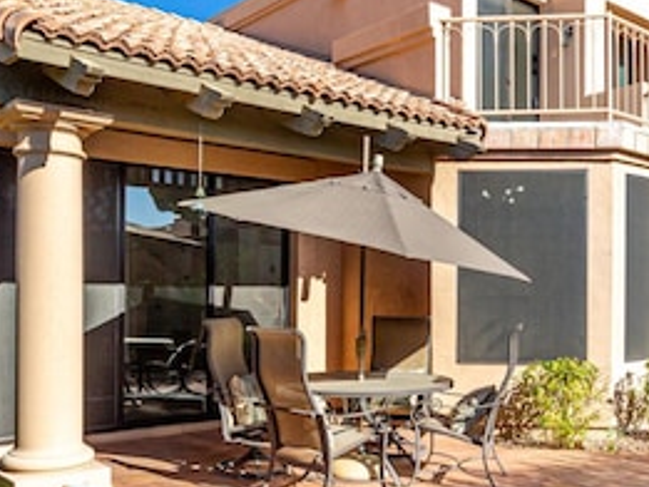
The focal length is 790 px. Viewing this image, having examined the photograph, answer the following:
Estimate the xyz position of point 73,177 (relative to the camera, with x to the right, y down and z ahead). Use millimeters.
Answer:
(-2046, -523, 6708)

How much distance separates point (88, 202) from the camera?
9.28 metres

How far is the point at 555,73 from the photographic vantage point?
42.0 feet

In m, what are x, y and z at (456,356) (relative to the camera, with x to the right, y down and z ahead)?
(1.59, 1.36, 9.24)

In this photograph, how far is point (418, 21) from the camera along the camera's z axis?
10915 mm

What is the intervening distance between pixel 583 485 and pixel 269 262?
197 inches

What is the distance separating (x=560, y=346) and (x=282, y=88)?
4.43 meters

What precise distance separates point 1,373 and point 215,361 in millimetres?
2698

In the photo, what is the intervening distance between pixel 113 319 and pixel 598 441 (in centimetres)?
577

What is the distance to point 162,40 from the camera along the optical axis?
7349mm

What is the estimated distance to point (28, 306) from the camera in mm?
6605

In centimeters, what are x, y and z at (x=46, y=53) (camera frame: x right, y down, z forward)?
(-205, -139, 615)

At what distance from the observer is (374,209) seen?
6.71 meters

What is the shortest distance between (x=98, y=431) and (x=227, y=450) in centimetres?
171

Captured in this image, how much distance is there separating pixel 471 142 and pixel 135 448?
16.7ft

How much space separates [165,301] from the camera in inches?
381

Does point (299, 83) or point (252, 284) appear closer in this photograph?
point (299, 83)

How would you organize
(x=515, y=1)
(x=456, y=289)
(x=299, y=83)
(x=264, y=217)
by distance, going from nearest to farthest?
(x=264, y=217) < (x=299, y=83) < (x=456, y=289) < (x=515, y=1)

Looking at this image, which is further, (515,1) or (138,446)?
(515,1)

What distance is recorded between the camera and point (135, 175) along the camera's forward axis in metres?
9.58

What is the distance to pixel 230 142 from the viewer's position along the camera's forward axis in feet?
26.4

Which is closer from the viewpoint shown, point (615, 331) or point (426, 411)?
point (426, 411)

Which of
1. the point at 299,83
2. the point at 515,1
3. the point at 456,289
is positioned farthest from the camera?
the point at 515,1
